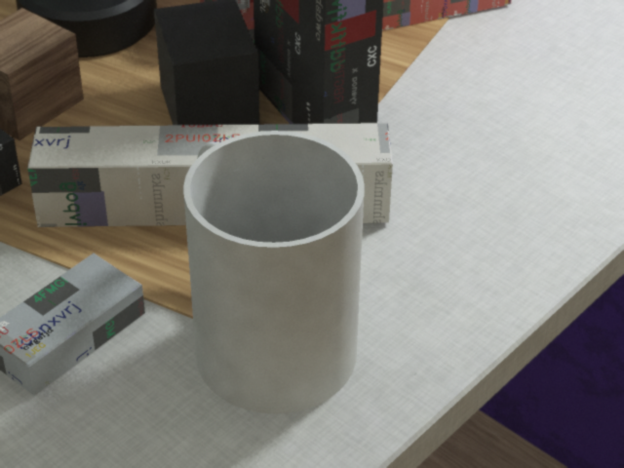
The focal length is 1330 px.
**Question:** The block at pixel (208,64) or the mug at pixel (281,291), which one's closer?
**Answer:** the mug

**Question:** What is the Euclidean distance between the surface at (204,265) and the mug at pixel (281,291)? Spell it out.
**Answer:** four centimetres

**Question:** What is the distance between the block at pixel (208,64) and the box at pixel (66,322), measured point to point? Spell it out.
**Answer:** nineteen centimetres

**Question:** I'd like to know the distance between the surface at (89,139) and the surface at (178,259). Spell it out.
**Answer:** eight centimetres

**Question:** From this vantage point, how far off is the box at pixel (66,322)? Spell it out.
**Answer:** sixty-seven centimetres

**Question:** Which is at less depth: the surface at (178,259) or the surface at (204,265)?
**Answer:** the surface at (204,265)

